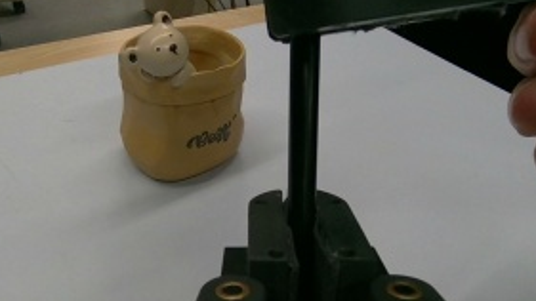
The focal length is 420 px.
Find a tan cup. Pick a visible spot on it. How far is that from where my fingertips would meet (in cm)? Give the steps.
Where the fingertips would meet: at (287, 229), depth ≈ 11.4 cm
Tan cup: at (182, 120), depth ≈ 24.8 cm
Ahead = object depth - fingertip depth = 24.8 - 11.4 = 13.4 cm
Right of the fingertips ≈ -5.2 cm
Down from the fingertips ≈ -5.6 cm
Straight-line distance = √(ahead² + right² + down²) = √(13.4² + (-5.2)² + (-5.6)²) = 15.4 cm
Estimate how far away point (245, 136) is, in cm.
32.6
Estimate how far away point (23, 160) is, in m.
0.29
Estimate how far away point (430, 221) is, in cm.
27.4
